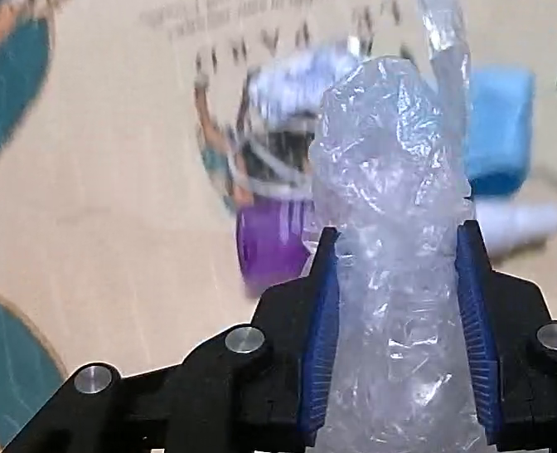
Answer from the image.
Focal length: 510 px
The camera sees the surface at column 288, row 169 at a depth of 22.8 cm.
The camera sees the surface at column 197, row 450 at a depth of 6.2 cm.
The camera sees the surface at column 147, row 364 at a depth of 21.2 cm.
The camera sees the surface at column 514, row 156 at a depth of 17.1 cm.
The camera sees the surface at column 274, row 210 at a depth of 19.4 cm.
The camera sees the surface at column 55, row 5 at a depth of 28.6 cm.
